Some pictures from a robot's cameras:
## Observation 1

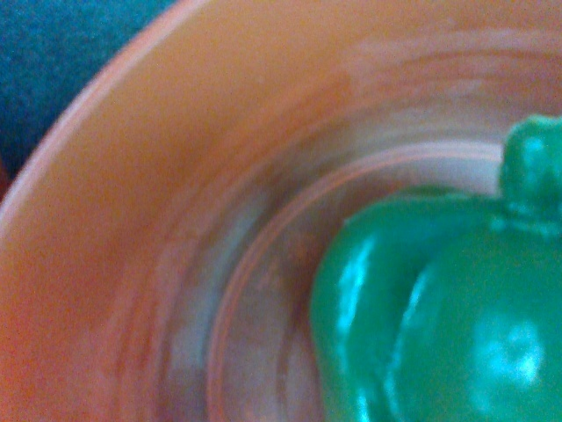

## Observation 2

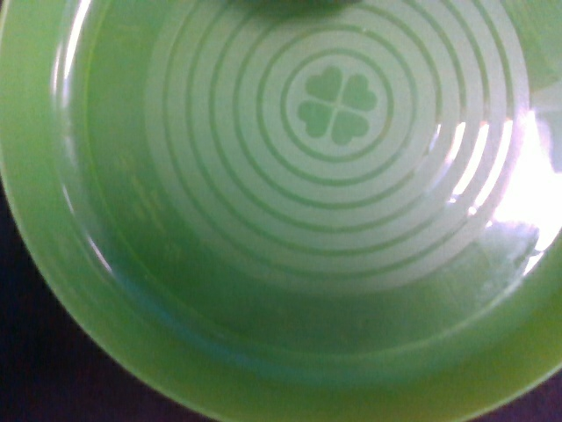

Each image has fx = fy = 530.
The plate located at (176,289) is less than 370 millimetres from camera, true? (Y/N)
Y.
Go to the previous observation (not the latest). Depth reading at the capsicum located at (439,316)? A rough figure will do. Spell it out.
Fifty-three millimetres.
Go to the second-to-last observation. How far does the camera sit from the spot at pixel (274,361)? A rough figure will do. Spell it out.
Ninety-two millimetres.
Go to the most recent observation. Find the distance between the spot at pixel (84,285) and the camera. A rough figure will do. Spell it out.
One hundred forty-nine millimetres.
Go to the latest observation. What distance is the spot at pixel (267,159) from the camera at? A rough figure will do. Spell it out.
One hundred fifty-nine millimetres.
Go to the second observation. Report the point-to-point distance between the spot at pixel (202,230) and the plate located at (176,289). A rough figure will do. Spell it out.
Nineteen millimetres.
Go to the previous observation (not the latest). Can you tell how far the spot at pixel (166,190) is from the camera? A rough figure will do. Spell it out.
Sixty-six millimetres.
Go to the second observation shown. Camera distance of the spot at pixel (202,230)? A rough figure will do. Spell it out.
One hundred sixty millimetres.
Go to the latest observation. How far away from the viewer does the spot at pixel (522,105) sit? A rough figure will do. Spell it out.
One hundred fifty-nine millimetres.
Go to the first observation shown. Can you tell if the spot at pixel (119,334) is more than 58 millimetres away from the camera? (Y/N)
Y.
